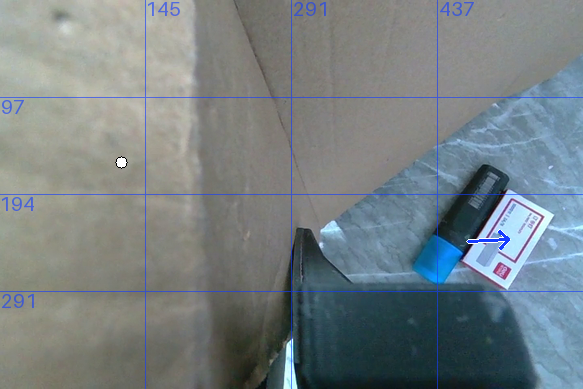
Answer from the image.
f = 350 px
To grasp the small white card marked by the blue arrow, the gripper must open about 3.8 cm.
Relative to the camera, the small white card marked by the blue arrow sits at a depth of 26.5 cm.
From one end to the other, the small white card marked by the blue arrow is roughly 6.8 cm.
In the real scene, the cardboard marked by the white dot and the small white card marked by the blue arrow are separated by 28.7 cm, point to point.
